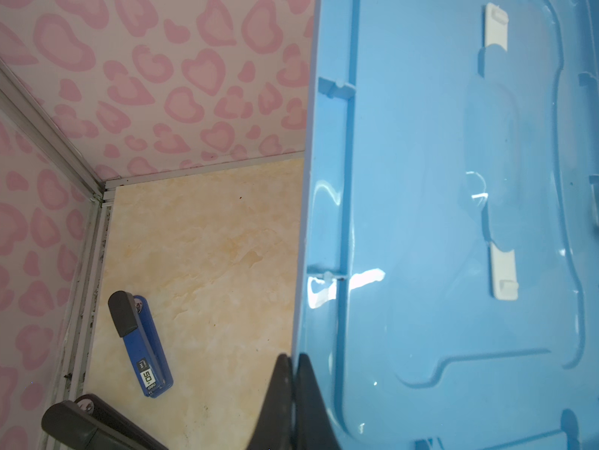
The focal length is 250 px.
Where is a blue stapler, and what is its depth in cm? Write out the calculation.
Location: (129, 308)
Opposite edges: (126, 347), (158, 336)
Size in pixels = √((158 - 126)² + (347 - 336)²) = 34 px
Actual size ≈ 4.9 cm
Depth = focal length · actual size / size in pixels = 250 · 4.9 / 34 = 36.0 cm
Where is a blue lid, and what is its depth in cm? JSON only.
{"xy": [471, 335], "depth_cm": 13.4}
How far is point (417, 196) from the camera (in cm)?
13.3
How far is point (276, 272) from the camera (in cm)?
46.5
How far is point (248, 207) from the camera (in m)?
0.534
